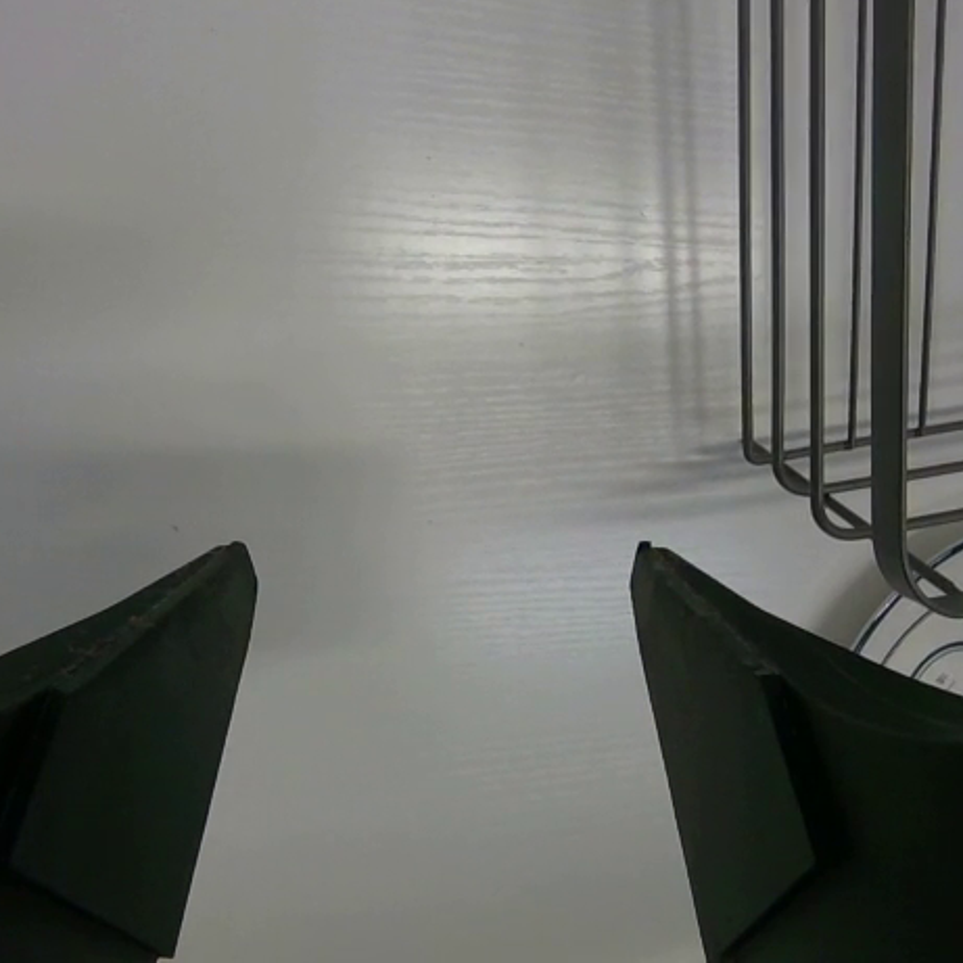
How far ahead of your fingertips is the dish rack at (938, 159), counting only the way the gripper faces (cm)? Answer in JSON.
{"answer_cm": 18.3}
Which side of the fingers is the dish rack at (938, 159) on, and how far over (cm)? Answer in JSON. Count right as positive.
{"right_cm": 17.2}
